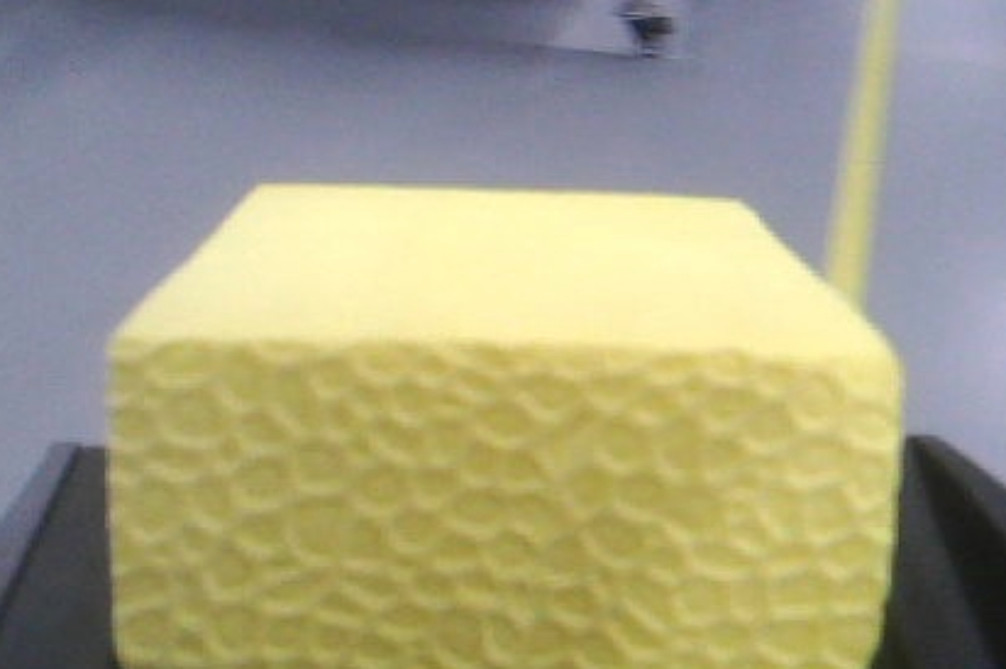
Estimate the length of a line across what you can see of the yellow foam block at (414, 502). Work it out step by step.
Actual size ~ 5.5 cm
Edge pixels: (111, 502), (897, 502)
Apparent size = 897 - 111 = 786 px
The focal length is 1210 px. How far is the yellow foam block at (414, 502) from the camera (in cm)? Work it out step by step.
Distance = focal length * actual size / apparent size = 1210 * 5.5 / 786 = 8.5 cm
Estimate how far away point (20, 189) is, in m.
2.186
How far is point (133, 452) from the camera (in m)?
0.084
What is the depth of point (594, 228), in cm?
10.4
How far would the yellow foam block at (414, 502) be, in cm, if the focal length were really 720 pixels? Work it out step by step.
Distance = focal length * actual size / apparent size = 720 * 5.5 / 786 = 5.0 cm
